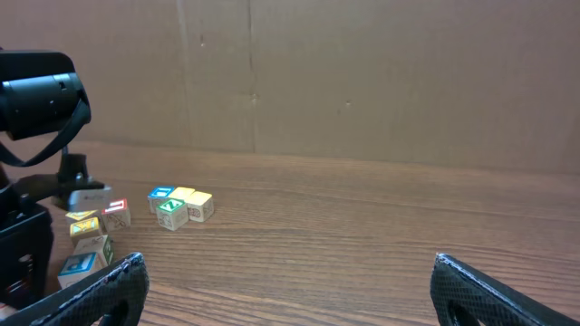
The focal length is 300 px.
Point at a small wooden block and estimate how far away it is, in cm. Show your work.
Pixel: (172, 218)
Endpoints: (170, 199), (174, 230)
Size in pixels = sqrt((174 - 170)**2 + (230 - 199)**2) = 31 px
True size ~ 4.3 cm
Depth = focal length * true size / size in pixels = 300 * 4.3 / 31 = 41.6 cm
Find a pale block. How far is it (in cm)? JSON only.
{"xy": [82, 265], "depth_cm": 30.3}
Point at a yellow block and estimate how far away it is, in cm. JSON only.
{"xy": [182, 193], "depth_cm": 43.5}
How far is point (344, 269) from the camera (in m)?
0.343
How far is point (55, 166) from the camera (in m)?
0.583
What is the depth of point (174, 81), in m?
0.615
